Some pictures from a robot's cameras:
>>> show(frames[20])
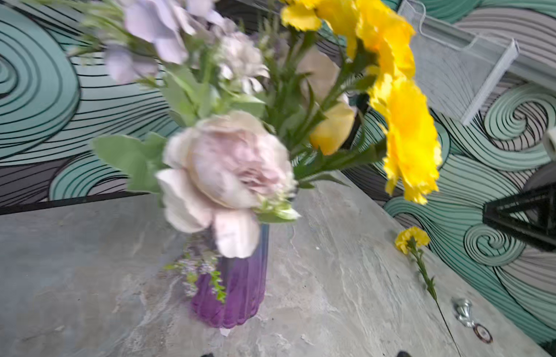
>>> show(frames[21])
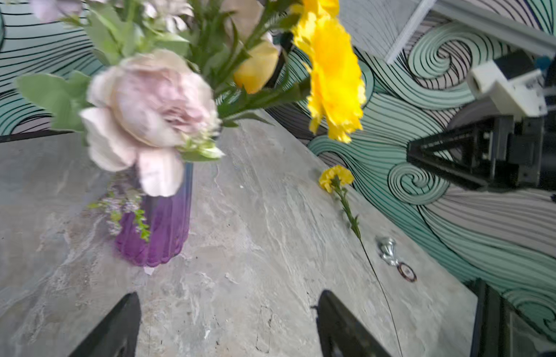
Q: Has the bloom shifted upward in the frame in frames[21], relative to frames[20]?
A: Yes
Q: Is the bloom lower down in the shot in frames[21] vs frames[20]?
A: No
